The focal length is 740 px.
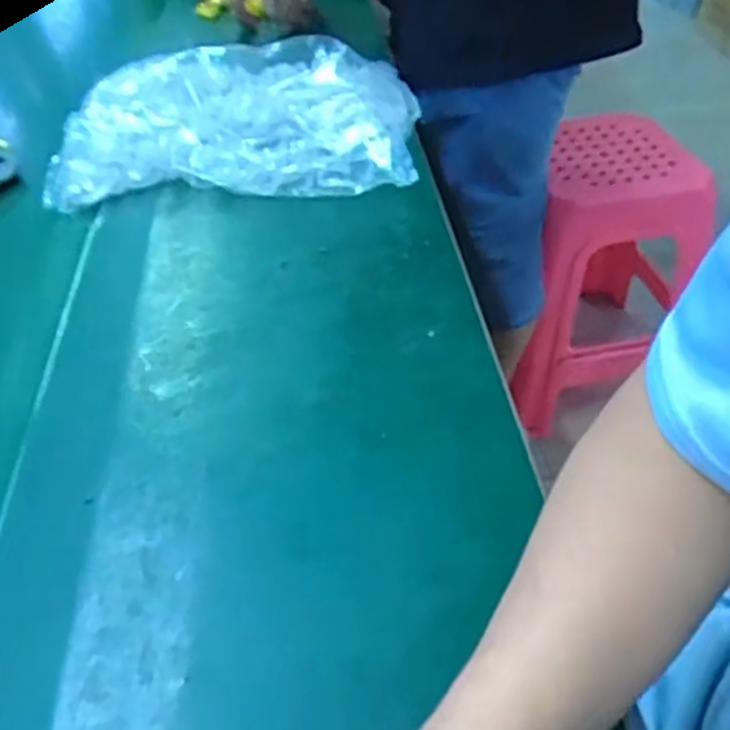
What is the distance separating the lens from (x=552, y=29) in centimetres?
99.6

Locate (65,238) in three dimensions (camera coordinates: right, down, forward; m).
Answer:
(-0.331, -0.139, 0.819)

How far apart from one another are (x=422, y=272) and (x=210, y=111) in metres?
0.34

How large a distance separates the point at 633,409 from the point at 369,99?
0.53m

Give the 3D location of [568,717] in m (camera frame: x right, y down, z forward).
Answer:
(0.076, 0.131, 0.275)

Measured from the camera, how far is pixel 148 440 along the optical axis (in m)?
0.45

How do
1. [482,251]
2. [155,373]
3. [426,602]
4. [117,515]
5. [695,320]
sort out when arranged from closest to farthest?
[695,320]
[426,602]
[117,515]
[155,373]
[482,251]

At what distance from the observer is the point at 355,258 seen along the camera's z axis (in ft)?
1.98

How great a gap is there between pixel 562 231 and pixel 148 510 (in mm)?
885

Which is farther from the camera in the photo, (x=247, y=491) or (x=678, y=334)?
(x=247, y=491)

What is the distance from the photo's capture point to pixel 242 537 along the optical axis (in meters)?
0.40

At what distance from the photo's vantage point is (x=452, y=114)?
2.957 ft

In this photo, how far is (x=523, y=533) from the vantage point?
0.39 meters

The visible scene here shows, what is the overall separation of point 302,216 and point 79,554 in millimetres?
367

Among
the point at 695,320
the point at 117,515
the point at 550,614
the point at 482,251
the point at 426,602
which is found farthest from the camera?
the point at 482,251

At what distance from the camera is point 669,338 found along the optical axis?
343 mm

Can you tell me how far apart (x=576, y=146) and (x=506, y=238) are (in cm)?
31.6

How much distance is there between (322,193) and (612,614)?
1.582 feet

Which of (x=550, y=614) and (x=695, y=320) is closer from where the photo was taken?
(x=550, y=614)

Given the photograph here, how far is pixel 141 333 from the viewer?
0.53 m

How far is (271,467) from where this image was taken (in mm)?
438

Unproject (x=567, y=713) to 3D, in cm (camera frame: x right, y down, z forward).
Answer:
(7.5, 13.0, 27.6)

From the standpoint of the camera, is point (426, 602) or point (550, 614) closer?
point (550, 614)
